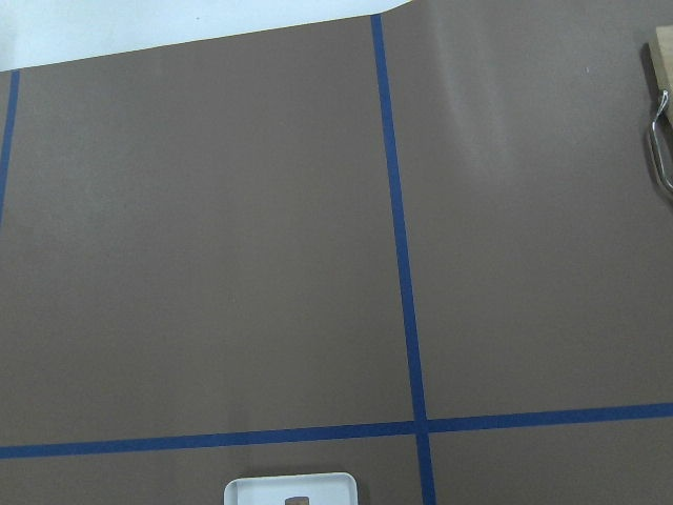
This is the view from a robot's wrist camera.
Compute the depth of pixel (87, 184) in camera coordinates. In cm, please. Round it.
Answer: I'd estimate 49 cm.
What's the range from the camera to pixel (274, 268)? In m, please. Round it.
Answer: About 0.44 m from the camera.
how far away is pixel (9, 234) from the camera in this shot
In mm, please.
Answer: Pixel (9, 234) sits about 488 mm away.
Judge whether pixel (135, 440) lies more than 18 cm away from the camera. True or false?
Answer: True.
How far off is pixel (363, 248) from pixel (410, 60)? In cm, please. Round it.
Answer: Best guess: 20 cm.
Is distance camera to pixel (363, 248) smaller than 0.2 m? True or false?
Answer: False.
